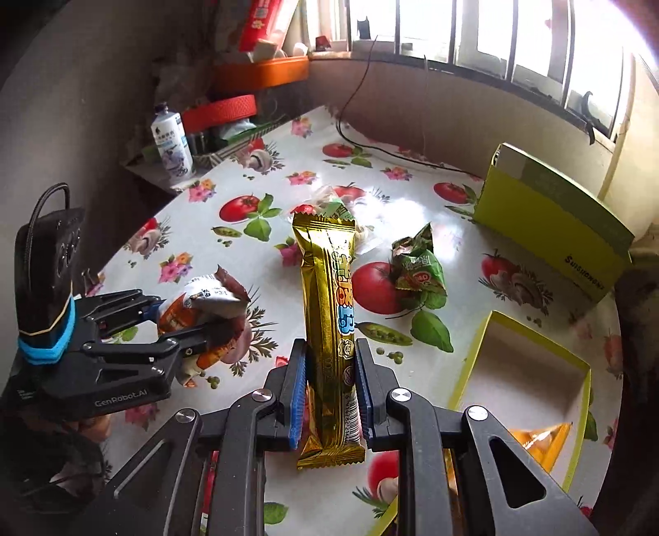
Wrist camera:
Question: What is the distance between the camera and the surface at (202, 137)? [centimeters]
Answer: 48.0 cm

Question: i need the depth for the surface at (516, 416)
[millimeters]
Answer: 160 mm

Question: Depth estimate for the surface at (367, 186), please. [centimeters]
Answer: 39.0 cm

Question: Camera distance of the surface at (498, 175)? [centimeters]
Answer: 26.4 cm

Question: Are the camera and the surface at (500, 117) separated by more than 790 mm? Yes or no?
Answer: no

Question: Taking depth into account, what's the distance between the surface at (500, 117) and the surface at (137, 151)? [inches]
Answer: 45.2 in

